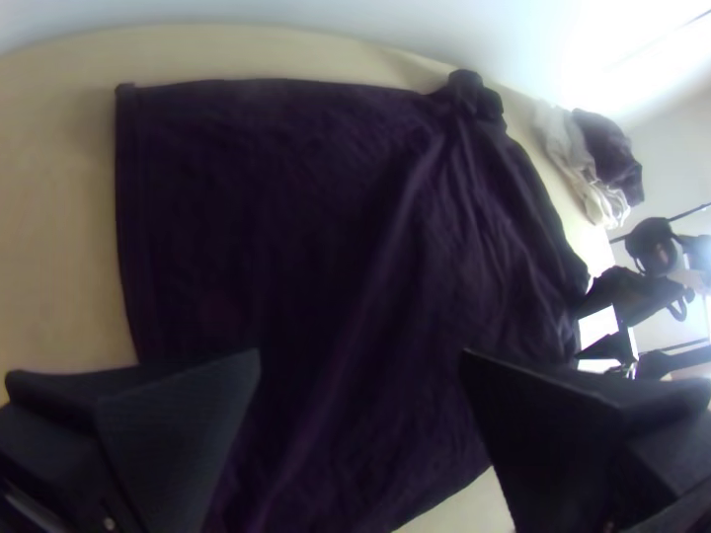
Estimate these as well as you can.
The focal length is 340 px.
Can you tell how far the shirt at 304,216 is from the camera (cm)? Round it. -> 30 centimetres.
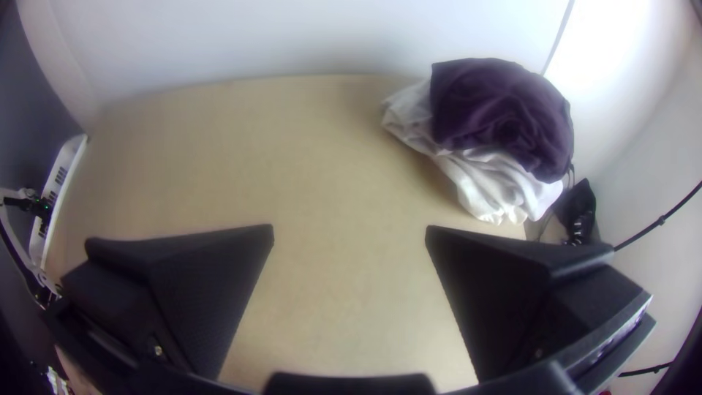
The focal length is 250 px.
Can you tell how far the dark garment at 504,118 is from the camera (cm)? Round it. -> 27 centimetres.
